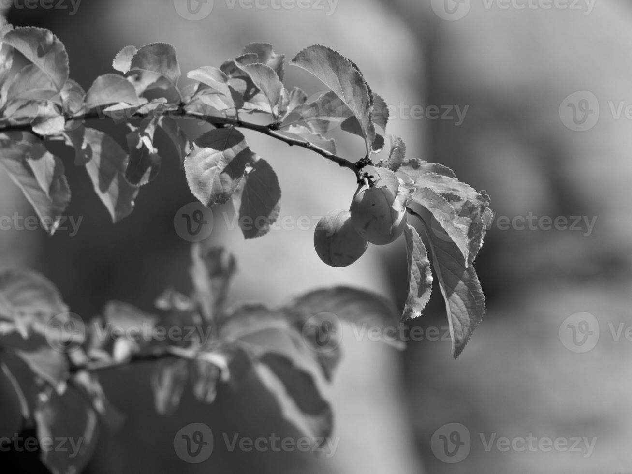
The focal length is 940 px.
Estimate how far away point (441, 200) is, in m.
0.41
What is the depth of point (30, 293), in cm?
56.3
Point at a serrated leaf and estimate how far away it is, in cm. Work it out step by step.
Pixel: (456, 288)
Edges: (428, 215), (469, 339)
Span in pixels = sqrt((469 - 428)^2 + (339 - 215)^2) = 131 px
Real span: about 5.8 cm
Depth = focal length * real span / span in pixels = 940 * 5.8 / 131 = 41.6 cm
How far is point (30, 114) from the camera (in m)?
0.46
